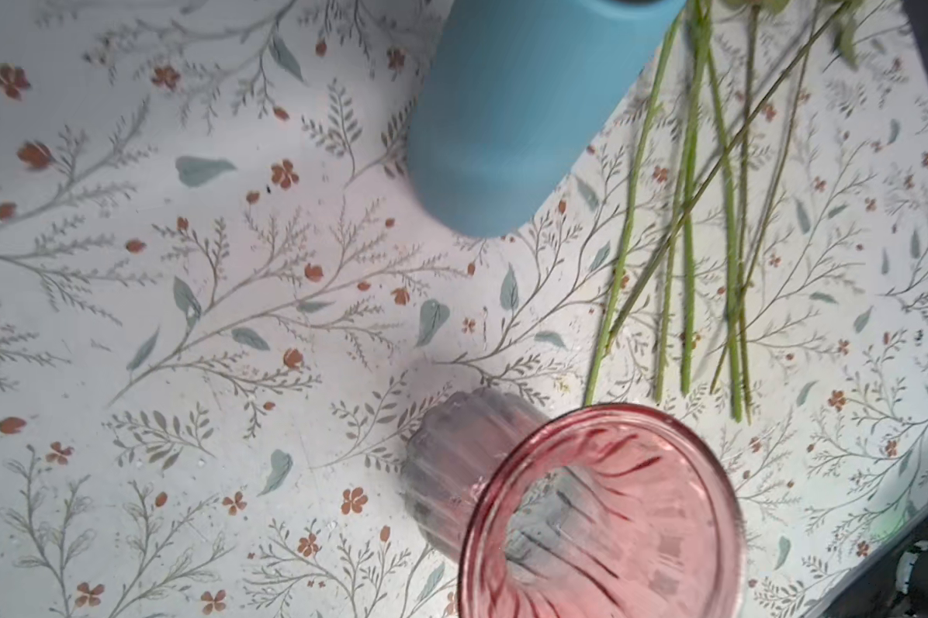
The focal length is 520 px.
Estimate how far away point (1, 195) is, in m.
0.287
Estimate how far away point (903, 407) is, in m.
0.501
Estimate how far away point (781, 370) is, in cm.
45.7
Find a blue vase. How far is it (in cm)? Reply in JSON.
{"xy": [548, 42], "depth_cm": 18.3}
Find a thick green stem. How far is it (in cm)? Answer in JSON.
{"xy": [652, 106], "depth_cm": 40.6}
